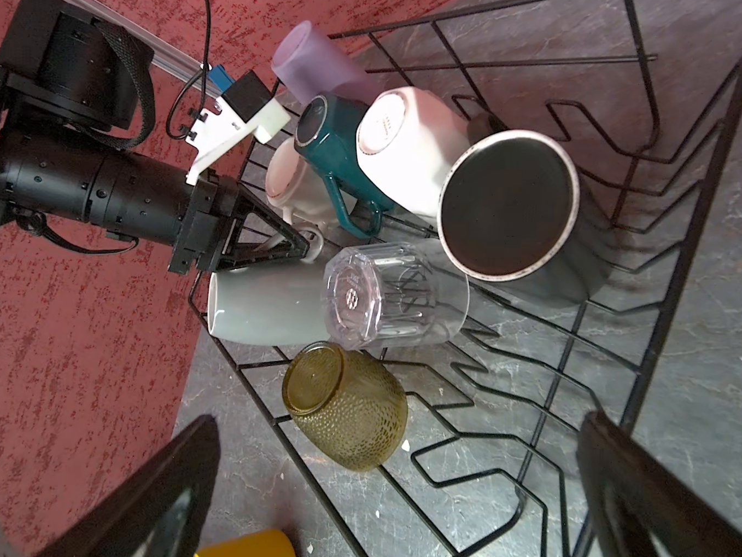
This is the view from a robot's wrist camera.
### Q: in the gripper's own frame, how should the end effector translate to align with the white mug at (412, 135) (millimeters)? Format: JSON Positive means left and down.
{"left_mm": -15, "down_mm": -29}

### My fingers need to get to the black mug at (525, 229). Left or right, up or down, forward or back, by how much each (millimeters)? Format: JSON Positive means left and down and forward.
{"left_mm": -69, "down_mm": -2, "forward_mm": 104}

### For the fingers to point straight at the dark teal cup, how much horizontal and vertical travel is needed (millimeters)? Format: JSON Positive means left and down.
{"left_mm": 55, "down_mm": -7}

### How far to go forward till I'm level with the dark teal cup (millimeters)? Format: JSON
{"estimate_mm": 251}

